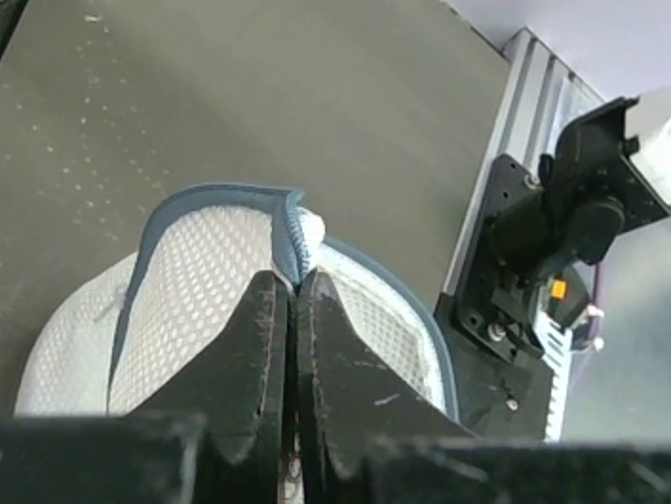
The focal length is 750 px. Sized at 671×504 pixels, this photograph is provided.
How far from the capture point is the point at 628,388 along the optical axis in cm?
64.3

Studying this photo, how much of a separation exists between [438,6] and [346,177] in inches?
10.91

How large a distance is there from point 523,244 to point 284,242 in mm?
445

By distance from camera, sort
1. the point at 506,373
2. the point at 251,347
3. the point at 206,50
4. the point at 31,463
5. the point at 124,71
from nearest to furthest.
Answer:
the point at 31,463 → the point at 251,347 → the point at 124,71 → the point at 206,50 → the point at 506,373

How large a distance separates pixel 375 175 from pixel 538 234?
0.129m

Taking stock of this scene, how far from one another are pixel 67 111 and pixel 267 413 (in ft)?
1.289

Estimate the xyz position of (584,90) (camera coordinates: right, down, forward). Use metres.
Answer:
(0.274, -0.179, 0.825)

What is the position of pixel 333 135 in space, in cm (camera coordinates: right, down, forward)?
(-0.2, -8.8, 55.9)

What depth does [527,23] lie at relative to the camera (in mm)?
785

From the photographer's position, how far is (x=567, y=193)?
51.6 cm

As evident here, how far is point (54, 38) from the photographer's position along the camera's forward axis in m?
0.443

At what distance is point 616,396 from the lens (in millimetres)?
630

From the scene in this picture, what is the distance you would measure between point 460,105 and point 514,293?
190mm

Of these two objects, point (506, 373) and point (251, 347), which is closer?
point (251, 347)

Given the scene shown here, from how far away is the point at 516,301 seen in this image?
1.926ft

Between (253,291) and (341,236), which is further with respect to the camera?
(341,236)

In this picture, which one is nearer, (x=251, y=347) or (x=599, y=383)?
(x=251, y=347)

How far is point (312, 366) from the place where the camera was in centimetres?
9.6

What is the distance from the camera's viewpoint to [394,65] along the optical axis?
2.116 feet

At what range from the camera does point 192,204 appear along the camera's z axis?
0.205 m

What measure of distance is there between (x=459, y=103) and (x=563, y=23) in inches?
7.46

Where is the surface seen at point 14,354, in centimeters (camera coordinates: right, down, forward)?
(-15.7, 5.0, 35.8)

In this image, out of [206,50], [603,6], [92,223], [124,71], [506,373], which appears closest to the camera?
[92,223]
